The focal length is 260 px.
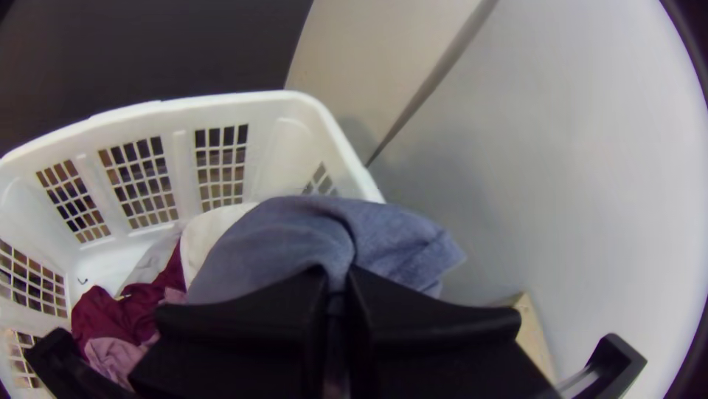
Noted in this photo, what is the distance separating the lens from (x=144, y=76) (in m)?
0.603

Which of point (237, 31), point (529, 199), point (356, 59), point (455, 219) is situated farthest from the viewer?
point (237, 31)

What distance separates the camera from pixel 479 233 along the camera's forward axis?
394mm

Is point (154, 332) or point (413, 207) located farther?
point (413, 207)

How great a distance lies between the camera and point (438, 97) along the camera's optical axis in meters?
0.415

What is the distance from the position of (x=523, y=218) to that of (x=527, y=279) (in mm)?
106

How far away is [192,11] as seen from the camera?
0.511 meters

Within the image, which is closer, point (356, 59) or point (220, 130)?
point (220, 130)

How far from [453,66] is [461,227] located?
11.56 inches

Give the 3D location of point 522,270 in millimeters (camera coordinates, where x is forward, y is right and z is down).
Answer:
(330, 311, 111)

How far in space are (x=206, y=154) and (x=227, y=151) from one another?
0.103 feet

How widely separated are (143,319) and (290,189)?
12.52 inches

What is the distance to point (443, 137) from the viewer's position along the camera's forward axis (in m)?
0.427

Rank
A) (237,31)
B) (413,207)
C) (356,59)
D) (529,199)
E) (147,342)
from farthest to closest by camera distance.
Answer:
(237,31), (356,59), (413,207), (529,199), (147,342)

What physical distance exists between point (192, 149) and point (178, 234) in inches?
7.45

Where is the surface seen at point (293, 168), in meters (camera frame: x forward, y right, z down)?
(0.383, -0.064, -0.055)

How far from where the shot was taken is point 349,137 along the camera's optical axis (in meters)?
0.659

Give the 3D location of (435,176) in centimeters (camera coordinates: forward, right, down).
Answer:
(45.7, 18.9, -5.3)

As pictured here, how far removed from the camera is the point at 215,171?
14.43 inches

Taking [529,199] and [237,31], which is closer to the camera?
[529,199]

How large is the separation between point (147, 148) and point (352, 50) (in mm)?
537

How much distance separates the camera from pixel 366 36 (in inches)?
20.54

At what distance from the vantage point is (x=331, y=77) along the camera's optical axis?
67.2cm
